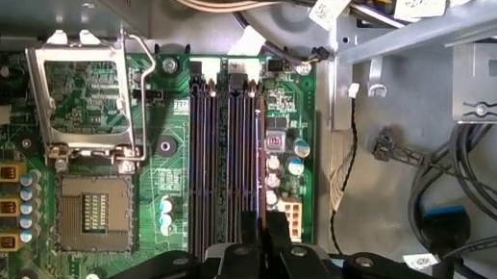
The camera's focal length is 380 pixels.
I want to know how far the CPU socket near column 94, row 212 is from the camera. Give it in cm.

about 20.5 cm

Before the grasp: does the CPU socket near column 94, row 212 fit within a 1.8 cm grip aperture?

no

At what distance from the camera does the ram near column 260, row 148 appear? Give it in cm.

about 19.7 cm

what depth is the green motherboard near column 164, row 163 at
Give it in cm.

about 20.6 cm

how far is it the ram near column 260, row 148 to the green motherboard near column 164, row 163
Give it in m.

about 0.052 m

